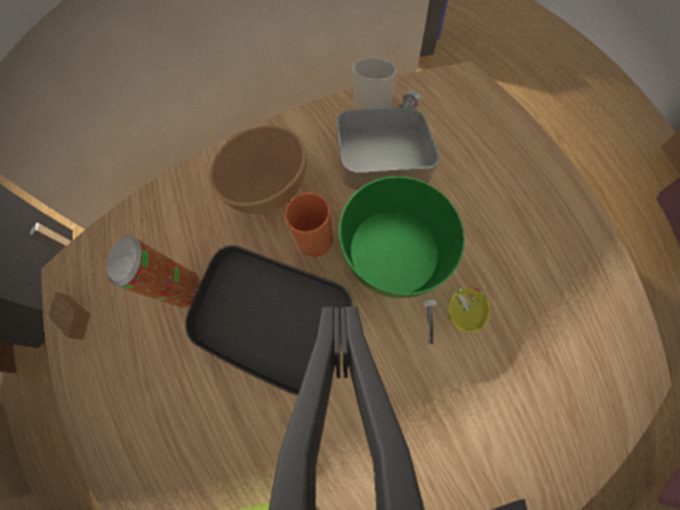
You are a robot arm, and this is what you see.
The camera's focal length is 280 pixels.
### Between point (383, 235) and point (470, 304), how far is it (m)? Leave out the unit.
0.142

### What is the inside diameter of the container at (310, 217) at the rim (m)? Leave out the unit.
0.044

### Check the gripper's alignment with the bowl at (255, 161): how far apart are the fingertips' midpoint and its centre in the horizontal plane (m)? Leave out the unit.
0.228

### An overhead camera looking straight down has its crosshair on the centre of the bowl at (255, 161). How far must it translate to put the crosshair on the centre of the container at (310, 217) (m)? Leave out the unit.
0.107

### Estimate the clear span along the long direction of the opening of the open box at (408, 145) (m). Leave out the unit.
0.129

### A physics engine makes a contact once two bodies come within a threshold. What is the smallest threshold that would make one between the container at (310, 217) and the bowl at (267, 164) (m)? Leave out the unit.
0.020

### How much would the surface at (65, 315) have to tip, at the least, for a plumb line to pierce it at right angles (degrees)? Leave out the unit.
1

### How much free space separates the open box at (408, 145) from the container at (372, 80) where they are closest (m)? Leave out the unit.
0.032

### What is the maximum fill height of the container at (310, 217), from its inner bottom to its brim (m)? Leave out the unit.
0.072

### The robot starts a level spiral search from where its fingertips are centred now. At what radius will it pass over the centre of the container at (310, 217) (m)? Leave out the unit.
0.126

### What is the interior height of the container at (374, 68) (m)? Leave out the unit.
0.072

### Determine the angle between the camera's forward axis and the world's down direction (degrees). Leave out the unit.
19

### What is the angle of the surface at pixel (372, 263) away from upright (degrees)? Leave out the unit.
90

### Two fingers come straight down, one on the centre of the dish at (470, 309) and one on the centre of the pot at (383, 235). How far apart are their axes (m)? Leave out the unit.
0.119

